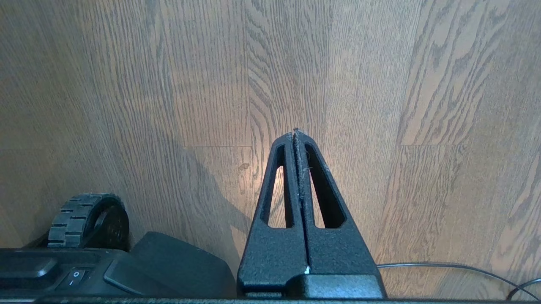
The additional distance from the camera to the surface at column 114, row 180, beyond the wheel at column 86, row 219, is 87 millimeters.
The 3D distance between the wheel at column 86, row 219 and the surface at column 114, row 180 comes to 102 millimeters.
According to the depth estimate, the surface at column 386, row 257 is 558 millimeters from the camera.
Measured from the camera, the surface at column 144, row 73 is 428 millimeters away.
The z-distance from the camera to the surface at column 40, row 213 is 545 millimeters.
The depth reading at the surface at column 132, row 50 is 413 millimeters.
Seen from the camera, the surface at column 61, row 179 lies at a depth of 511 millimeters.
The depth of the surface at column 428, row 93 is 424 millimeters.
